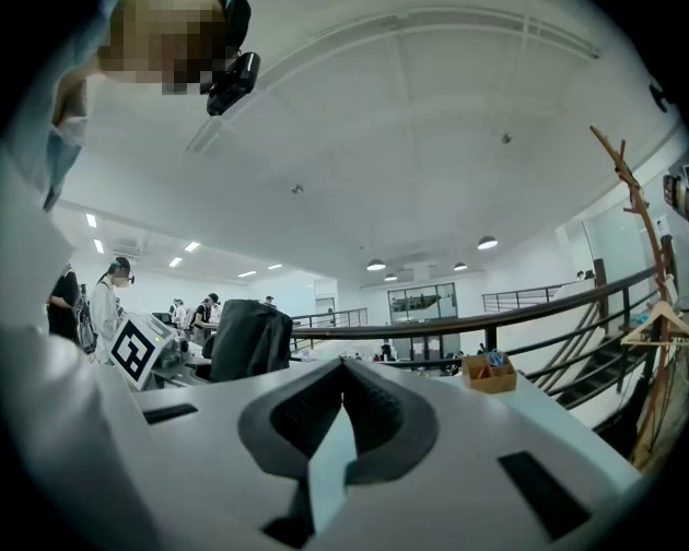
<question>Tell me the distance from the camera to the point at [240, 227]. Answer in m.</question>
<answer>2.54 metres</answer>
<question>In terms of distance from the camera, by what margin does the point at [295, 255] exceed the point at [371, 160] (m)?</question>
<answer>1.16 metres</answer>
<question>Which has the larger distance to the camera, the point at [280, 237] or the point at [317, 256]?</question>
<answer>the point at [317, 256]</answer>
<question>What's the range from the camera to the point at [278, 190] (m)?</question>
<answer>3.13 metres</answer>
<question>In the actual world, the point at [278, 190] is how far from the point at [240, 227] (m)?</question>
<answer>1.21 metres</answer>
<question>If I'm looking through this camera, how far away is the point at [403, 185] (m)?</question>
<answer>3.30 metres</answer>
